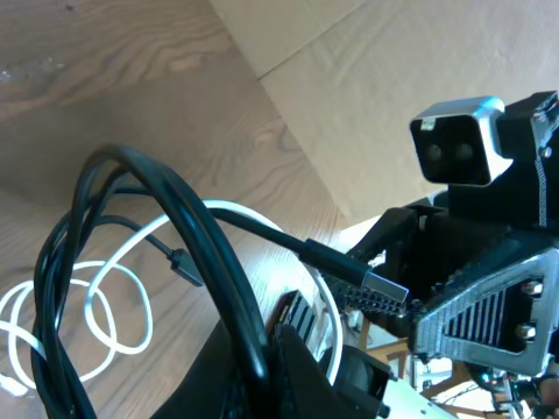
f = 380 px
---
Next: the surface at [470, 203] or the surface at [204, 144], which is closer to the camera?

the surface at [470, 203]

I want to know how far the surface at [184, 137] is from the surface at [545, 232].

~0.461m

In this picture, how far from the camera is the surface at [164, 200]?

~0.080m

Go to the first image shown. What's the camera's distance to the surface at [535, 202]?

~0.194m

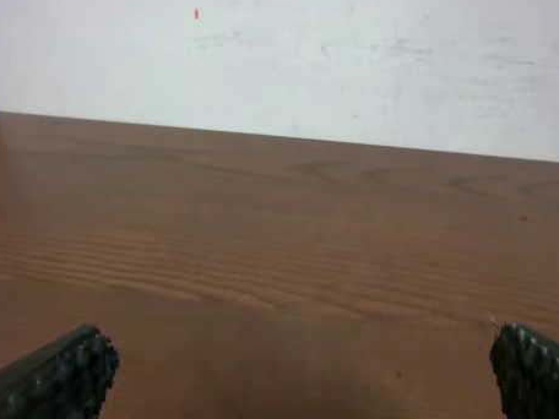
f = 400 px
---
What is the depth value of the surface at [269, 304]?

~0.325m

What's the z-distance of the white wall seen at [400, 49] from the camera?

~0.530m

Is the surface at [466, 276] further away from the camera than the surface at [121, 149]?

nope

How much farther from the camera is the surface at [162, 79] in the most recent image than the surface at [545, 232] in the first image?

0.412m

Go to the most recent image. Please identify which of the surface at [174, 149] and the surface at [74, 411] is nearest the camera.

the surface at [74, 411]

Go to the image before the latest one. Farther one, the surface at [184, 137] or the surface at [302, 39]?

the surface at [302, 39]

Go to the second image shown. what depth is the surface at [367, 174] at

~0.521m

